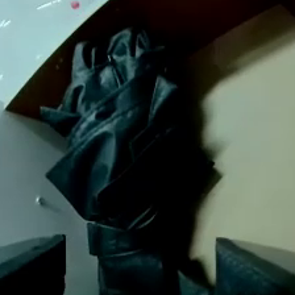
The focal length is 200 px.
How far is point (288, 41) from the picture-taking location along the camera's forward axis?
13.7 cm

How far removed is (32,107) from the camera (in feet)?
0.563

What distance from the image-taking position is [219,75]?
169 mm

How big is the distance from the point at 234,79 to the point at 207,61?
3.4 centimetres

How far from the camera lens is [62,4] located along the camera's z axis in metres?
0.988

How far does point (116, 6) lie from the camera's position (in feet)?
0.379

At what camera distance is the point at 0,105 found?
0.161 metres

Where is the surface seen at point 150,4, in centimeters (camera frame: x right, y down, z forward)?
(0.3, -10.2, 12.2)

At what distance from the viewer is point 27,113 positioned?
17.6 cm

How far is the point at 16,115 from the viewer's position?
6.74 inches

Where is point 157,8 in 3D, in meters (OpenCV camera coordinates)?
(0.008, -0.101, 0.126)

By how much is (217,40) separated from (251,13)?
0.040 metres

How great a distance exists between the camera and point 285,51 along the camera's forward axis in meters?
0.139

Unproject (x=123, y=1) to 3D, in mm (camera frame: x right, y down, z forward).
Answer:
(-16, -98, 114)

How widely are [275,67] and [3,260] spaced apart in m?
0.206
